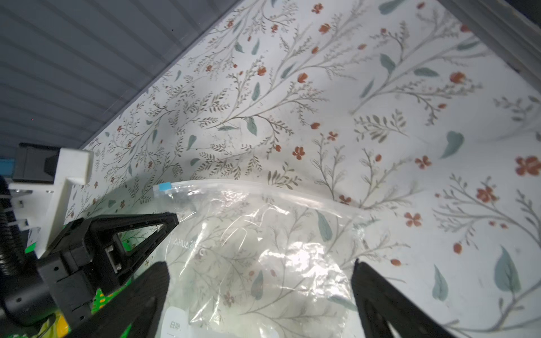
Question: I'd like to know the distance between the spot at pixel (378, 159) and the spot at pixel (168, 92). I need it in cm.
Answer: 42.4 centimeters

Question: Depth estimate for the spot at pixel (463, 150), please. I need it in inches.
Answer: 7.0 inches

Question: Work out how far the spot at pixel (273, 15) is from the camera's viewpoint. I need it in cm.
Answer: 32.7 centimeters

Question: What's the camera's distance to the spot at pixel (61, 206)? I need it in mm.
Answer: 172 millimeters

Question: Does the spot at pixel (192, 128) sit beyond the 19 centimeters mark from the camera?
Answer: yes

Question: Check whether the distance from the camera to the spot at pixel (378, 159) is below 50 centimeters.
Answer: yes

